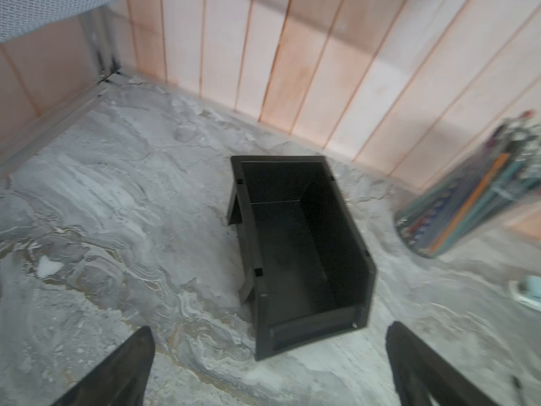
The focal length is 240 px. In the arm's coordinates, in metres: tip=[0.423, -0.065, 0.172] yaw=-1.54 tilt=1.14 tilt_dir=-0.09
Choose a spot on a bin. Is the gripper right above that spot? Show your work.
Bin: at (307, 332)
Spot straight below the gripper: (223, 371)
Gap right in the picture ~ 0.071 m
Gap up in the picture ~ 0.027 m
Picture right, in the arm's axes = (cos(yaw), sin(yaw)) = (cos(-1.54), sin(-1.54)) = (0.031, -1.000)
Picture up, in the arm's axes = (-sin(yaw), cos(yaw)) = (1.000, 0.031)
Move = gap right * picture right + gap up * picture up = 0.071 * (0.031, -1.000) + 0.027 * (1.000, 0.031) = (0.029, -0.070) m
Goal = tip + move = (0.423, -0.065) + (0.029, -0.070) = (0.452, -0.135) m
Length of the move = sqrt(0.029**2 + (-0.070)**2) = 0.076 m
Lined up (within 0.02 m)? 0.076 >= 0.02, so no
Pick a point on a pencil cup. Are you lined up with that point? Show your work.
Pencil cup: at (478, 197)
Spot straight below the gripper: (223, 371)
Gap right in the picture ~ 0.259 m
Gap up in the picture ~ 0.149 m
Picture right, in the arm's axes = (cos(yaw), sin(yaw)) = (cos(-1.54), sin(-1.54)) = (0.031, -1.000)
Picture up, in the arm's axes = (-sin(yaw), cos(yaw)) = (1.000, 0.031)
Move = gap right * picture right + gap up * picture up = 0.259 * (0.031, -1.000) + 0.149 * (1.000, 0.031) = (0.157, -0.254) m
Goal = tip + move = (0.423, -0.065) + (0.157, -0.254) = (0.580, -0.319) m
Length of the move = sqrt(0.157**2 + (-0.254)**2) = 0.299 m
Lined up (within 0.02 m)? 0.299 >= 0.02, so no
